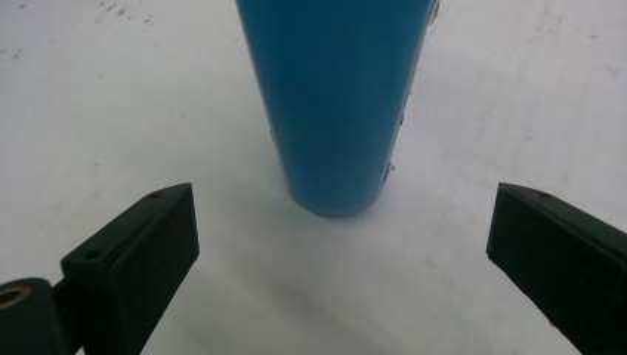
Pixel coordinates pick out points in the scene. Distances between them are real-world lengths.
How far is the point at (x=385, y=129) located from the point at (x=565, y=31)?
roughly 7.0 in
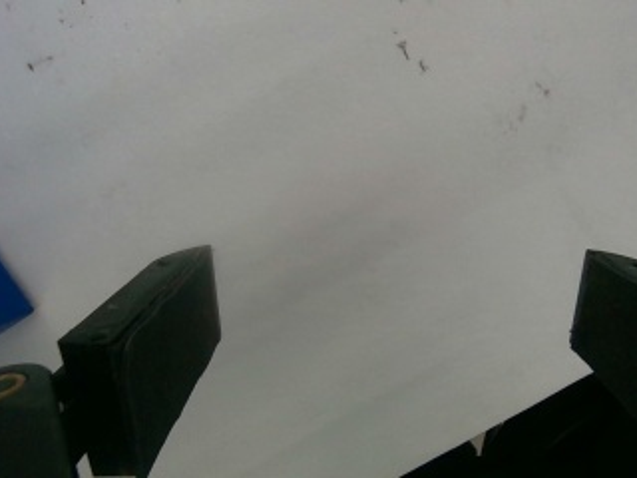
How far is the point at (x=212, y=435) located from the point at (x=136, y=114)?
roughly 5.4 in
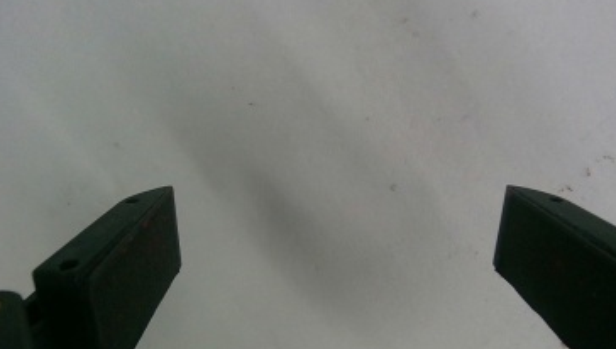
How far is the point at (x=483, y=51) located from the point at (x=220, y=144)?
roughly 3.8 in
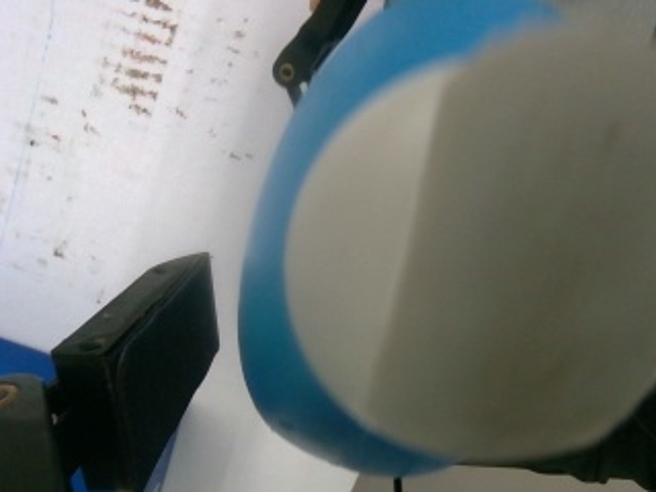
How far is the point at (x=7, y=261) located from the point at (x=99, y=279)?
roughly 2.6 in
